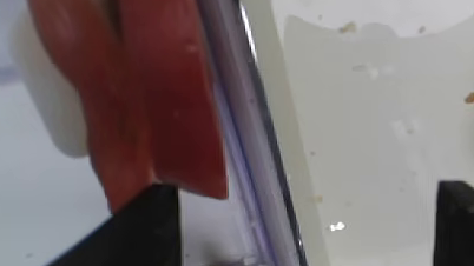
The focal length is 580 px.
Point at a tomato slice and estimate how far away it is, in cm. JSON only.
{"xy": [165, 48], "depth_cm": 12.4}
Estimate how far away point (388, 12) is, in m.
0.195
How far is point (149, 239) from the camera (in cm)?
9.9
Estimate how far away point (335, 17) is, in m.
0.193
